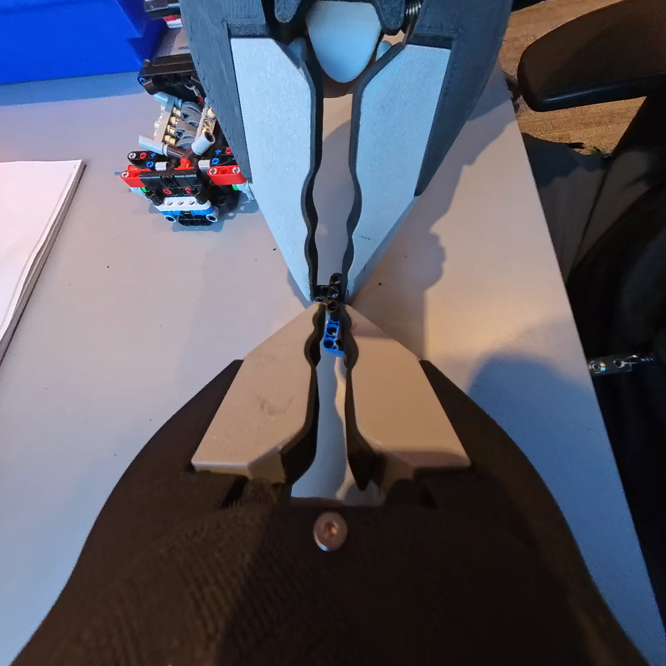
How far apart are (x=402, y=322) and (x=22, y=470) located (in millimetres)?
244

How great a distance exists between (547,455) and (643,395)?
104 millimetres

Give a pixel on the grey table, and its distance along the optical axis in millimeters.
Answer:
(142, 325), 188 millimeters

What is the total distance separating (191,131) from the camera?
0.186 meters

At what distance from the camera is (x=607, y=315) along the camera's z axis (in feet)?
0.662

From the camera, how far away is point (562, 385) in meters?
0.145

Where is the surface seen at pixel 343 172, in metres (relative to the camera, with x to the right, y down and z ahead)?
(0.007, -0.114, 0.202)

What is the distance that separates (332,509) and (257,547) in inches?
0.55

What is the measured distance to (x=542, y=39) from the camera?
0.826 feet

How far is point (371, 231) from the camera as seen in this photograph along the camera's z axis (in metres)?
0.119

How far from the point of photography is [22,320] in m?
0.202

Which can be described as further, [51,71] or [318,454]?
[51,71]

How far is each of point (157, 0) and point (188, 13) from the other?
157 mm

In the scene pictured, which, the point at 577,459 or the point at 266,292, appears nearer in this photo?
the point at 577,459

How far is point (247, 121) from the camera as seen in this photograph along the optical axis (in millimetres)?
98

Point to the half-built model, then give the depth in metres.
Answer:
[182, 179], 0.175 metres

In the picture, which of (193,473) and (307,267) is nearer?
(193,473)

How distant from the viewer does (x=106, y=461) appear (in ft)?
0.542

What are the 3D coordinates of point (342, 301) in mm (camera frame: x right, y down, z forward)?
(5, -17, 155)
